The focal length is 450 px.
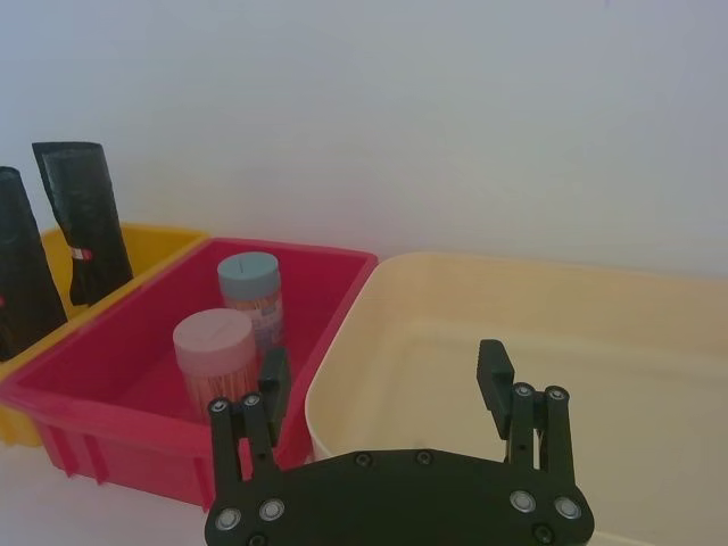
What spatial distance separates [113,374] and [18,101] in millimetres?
416

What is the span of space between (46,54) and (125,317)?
1.185 feet

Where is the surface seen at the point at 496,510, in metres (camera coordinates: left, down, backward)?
(-0.030, 0.054, -0.101)

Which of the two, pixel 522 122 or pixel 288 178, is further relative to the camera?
pixel 288 178

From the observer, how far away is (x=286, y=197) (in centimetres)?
48.2

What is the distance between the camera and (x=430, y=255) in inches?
15.93

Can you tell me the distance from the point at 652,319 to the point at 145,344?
0.427m

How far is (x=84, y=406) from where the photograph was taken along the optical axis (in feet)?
0.805

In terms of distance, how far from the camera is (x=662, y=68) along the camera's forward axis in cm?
33.0

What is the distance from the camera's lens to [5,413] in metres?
0.292

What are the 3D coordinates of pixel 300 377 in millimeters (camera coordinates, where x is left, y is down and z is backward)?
(38, 61, -261)

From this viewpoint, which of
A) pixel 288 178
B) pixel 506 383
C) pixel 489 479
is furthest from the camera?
pixel 288 178

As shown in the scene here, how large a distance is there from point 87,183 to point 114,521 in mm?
268

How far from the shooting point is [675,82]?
0.331m

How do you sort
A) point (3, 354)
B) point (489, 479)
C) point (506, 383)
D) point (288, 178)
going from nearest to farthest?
point (489, 479), point (506, 383), point (3, 354), point (288, 178)

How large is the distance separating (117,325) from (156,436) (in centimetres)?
13.9

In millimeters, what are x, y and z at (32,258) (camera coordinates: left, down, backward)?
(251, -11, -333)

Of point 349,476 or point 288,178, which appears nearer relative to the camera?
point 349,476

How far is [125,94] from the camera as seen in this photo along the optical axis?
49.3cm

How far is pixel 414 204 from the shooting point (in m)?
0.440

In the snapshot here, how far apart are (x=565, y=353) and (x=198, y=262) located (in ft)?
1.147

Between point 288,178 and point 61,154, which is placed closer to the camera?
point 61,154

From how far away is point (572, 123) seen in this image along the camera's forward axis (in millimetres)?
364
